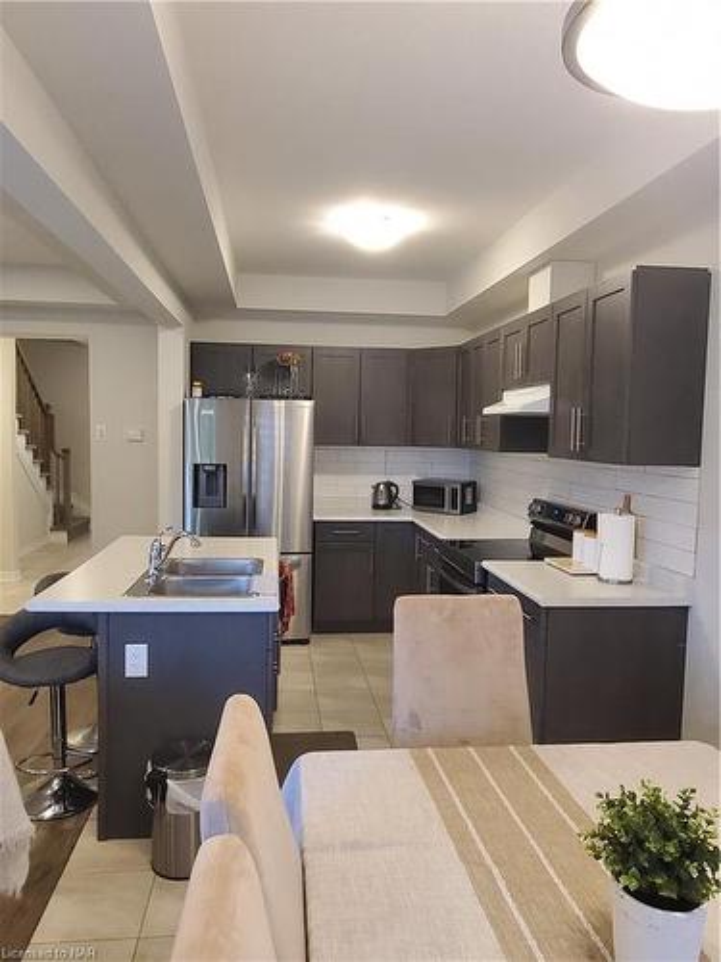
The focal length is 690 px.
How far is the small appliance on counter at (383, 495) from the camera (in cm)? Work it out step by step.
Edge pixels: (385, 480), (385, 510)
True size ≈ 24.4 cm
Size in pixels = 510 − 480 = 30 px
Depth = focal length × true size / size in pixels = 690 × 24.4 / 30 = 561.2 cm
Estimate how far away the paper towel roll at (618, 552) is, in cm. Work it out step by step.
Edge pixels: (617, 512), (615, 583)
True size ≈ 30.2 cm
Size in pixels = √((617 − 615)² + (583 − 512)²) = 71 px
Depth = focal length × true size / size in pixels = 690 × 30.2 / 71 = 293.5 cm
